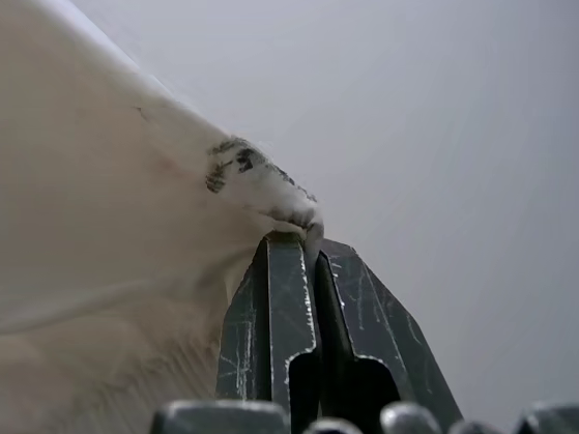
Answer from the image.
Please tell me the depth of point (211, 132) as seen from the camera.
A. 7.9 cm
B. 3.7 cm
A

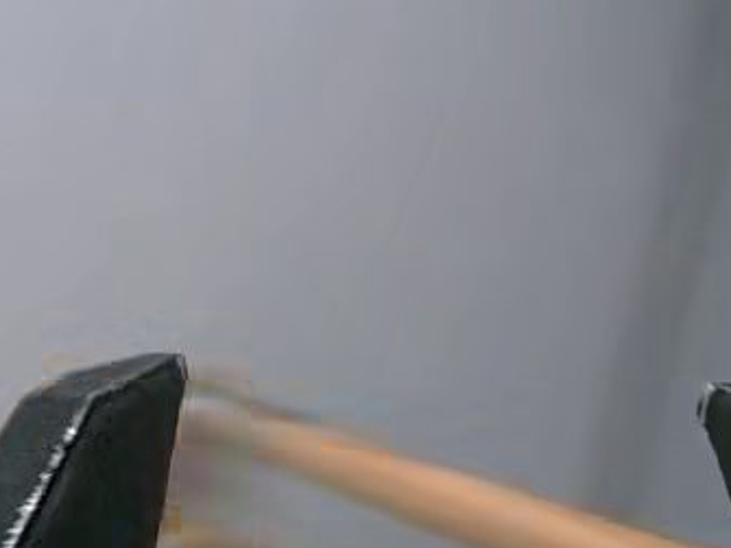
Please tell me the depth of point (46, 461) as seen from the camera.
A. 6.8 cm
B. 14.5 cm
A

